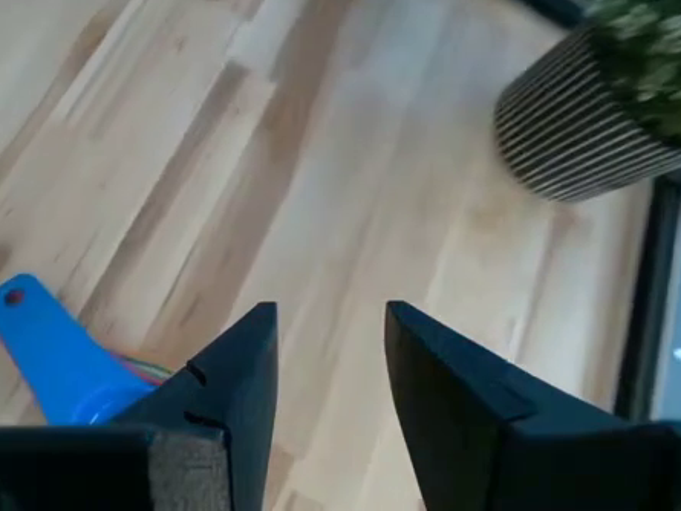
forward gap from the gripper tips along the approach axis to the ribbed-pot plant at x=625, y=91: 24.0 centimetres
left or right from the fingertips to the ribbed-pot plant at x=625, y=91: right
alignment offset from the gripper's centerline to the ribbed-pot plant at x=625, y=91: right by 20.8 centimetres and up by 3.2 centimetres
